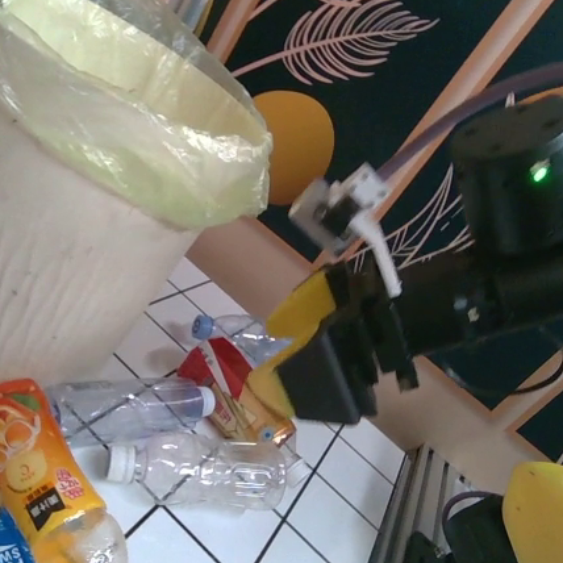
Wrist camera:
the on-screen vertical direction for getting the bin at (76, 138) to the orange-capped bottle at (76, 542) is down
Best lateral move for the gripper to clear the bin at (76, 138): right.
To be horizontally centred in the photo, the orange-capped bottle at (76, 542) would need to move right.
